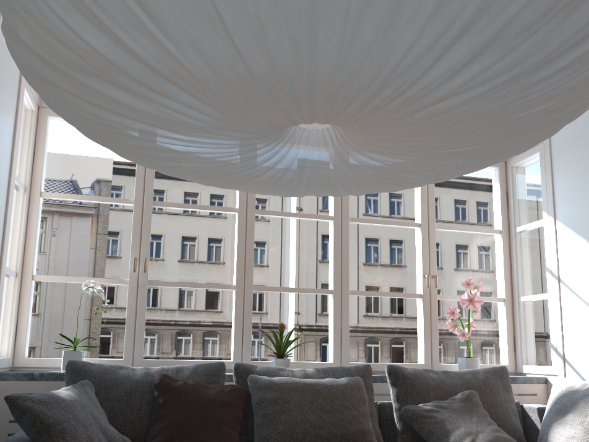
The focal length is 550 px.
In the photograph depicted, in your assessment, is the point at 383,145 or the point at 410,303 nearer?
the point at 383,145

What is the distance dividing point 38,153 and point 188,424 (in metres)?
2.03

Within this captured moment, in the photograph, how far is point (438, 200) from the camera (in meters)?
53.6

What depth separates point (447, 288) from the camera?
169ft

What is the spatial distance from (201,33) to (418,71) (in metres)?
0.40

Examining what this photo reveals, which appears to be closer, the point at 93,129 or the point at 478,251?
the point at 93,129

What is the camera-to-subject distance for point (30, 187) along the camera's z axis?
3430 millimetres

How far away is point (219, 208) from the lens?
374 centimetres

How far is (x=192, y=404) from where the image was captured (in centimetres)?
262

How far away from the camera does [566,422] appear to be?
2.76 metres

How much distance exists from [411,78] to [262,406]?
2.09 metres

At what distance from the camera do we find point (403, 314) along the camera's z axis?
170ft

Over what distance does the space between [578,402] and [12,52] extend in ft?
9.53

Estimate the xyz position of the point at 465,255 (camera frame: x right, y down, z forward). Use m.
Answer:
(16.15, 3.26, 51.75)

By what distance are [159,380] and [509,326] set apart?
269 centimetres

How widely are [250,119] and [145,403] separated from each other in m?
1.94

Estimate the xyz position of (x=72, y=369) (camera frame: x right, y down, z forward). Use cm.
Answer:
(-113, 75, 273)

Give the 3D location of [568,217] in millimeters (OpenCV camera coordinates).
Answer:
(1838, -20, 3706)

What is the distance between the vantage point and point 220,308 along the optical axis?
57325mm

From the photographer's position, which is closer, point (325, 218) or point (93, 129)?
point (93, 129)

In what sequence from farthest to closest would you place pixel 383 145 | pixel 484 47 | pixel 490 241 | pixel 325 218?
pixel 490 241, pixel 325 218, pixel 383 145, pixel 484 47

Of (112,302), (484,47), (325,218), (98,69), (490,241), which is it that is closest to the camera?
(484,47)

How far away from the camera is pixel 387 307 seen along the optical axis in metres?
52.4
